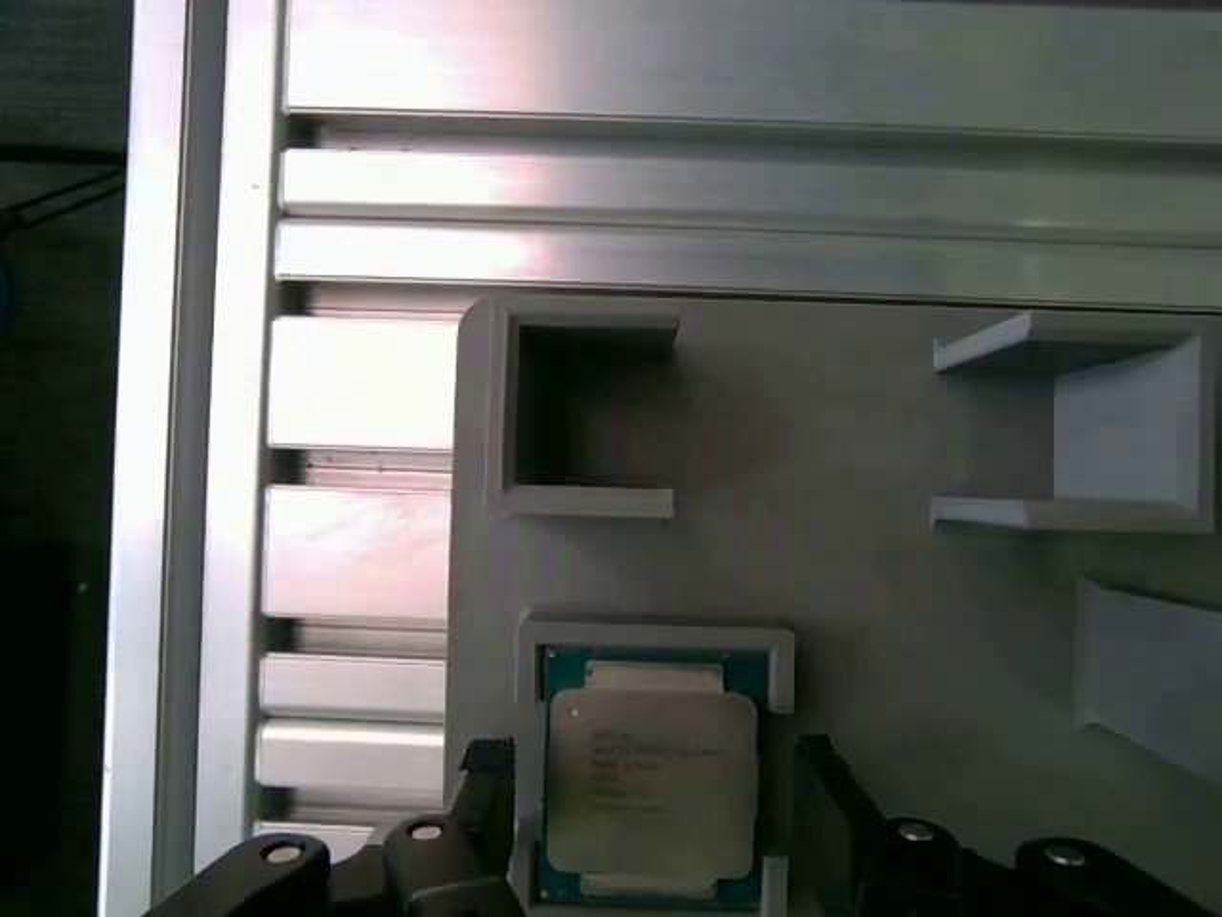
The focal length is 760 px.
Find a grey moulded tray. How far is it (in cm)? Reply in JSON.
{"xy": [1127, 381], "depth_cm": 14.5}
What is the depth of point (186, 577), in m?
0.180
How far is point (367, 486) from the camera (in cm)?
18.0
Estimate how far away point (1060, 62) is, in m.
0.176
